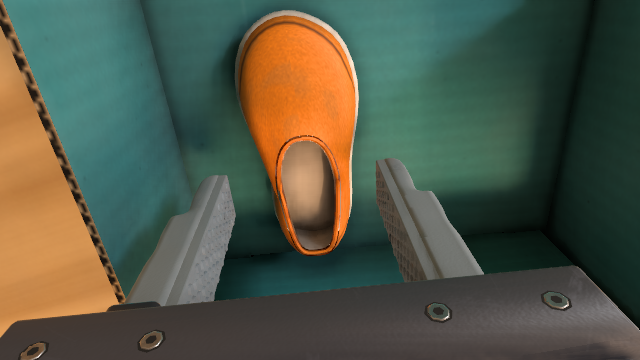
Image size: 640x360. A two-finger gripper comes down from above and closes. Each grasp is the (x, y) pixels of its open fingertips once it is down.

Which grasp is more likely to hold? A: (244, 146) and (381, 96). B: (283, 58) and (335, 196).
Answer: A

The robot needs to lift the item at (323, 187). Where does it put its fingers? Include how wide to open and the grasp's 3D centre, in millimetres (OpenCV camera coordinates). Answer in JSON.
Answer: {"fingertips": [[239, 153], [387, 112]], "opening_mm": 72, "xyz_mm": [-4, -22, 184]}

